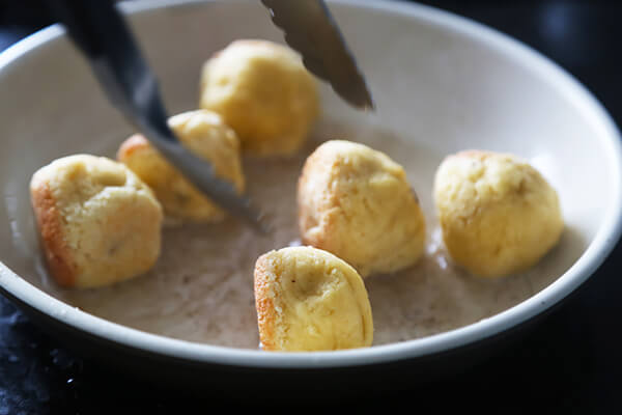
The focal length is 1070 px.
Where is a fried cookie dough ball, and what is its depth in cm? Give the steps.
Pixel: (360, 208)
Edges: (310, 156), (412, 264)
Size in the image = √((412 - 310)² + (264 - 156)²) = 149 px
Physical size ≈ 4.8 cm
Distance from the camera = focal length × physical size / size in the image = 1070 × 4.8 / 149 = 34.5 cm
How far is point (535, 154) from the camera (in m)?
0.407
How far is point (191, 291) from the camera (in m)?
0.352
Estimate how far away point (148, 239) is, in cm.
35.2
